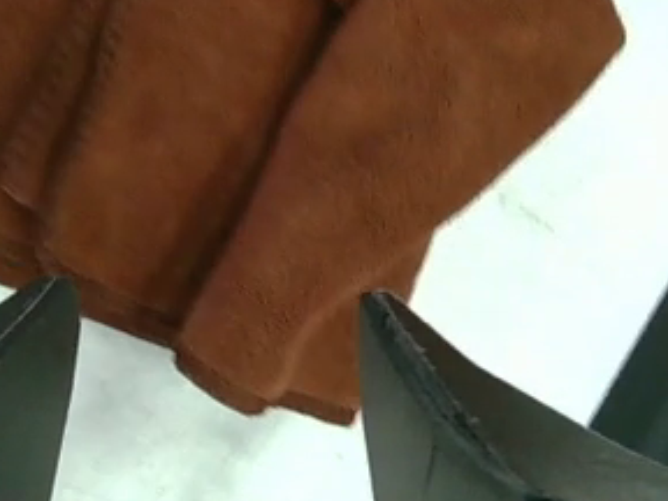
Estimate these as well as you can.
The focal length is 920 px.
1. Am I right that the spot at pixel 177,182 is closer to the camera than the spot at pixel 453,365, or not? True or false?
False.
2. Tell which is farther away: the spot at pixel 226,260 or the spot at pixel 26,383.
The spot at pixel 226,260.
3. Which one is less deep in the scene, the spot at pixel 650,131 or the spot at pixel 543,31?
The spot at pixel 543,31.
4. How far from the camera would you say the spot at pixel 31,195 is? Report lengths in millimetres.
Around 222 mm.
